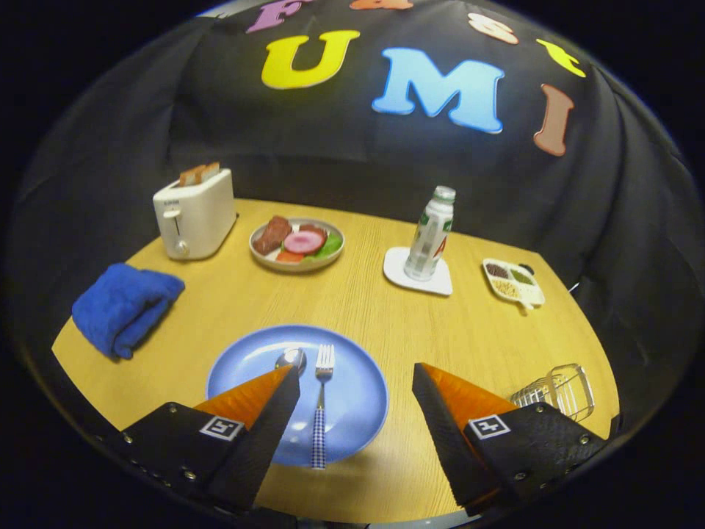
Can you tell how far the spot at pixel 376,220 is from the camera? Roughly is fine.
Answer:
Depth: 70 cm.
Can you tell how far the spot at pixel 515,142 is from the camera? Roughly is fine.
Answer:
Depth: 47 cm.
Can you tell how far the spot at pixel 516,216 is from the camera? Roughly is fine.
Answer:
Depth: 61 cm.
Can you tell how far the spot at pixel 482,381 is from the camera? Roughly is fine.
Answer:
Depth: 26 cm.
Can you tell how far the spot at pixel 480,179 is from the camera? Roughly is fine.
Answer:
Depth: 57 cm.
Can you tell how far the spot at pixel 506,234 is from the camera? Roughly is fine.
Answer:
Depth: 65 cm.
